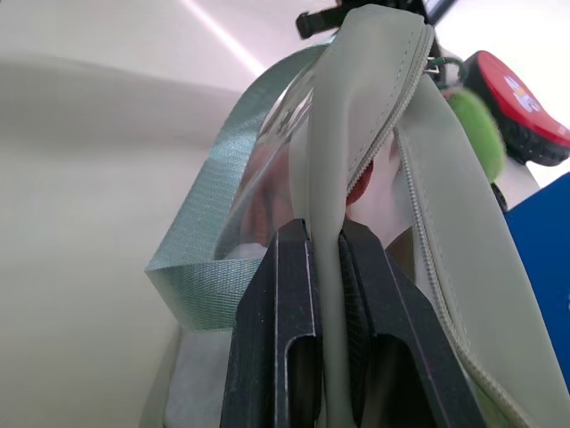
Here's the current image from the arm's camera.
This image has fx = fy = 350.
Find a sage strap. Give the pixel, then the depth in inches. (214, 233), 5.0 in
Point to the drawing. no drawing in view
